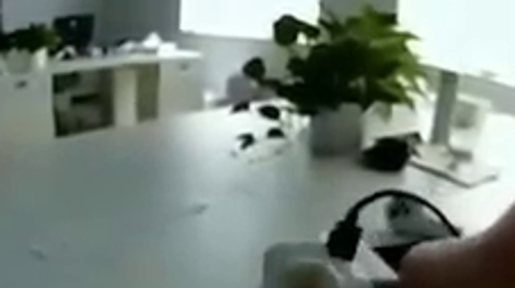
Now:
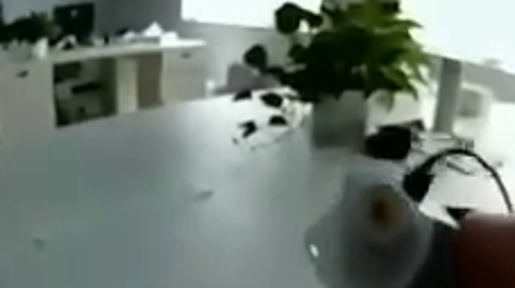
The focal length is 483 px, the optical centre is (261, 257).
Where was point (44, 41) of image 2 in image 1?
[43, 52]
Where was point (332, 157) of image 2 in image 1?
[329, 170]
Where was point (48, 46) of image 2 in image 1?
[47, 56]
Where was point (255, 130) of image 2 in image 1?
[253, 142]
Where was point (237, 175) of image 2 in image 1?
[234, 188]
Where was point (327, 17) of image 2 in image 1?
[325, 29]
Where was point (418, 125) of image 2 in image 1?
[415, 138]
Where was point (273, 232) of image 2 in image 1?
[270, 244]
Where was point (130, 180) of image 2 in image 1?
[128, 191]
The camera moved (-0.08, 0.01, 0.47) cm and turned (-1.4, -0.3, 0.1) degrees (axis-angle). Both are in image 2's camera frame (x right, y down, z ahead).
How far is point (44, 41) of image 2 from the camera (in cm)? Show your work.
Same point in image 1: (43, 52)
Lens distortion: too large to triangulate
Depth by eye ≈ 304.3 cm
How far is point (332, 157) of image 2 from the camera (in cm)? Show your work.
Same point in image 1: (329, 170)
Lens distortion: small
With the camera's turn undone = (329, 170) rotated by (1.4, 0.3, -0.1) degrees = (332, 158)
Parallax in y = 158 − 157 = 1 px, too small to triangulate
Depth by eye ≈ 99.4 cm
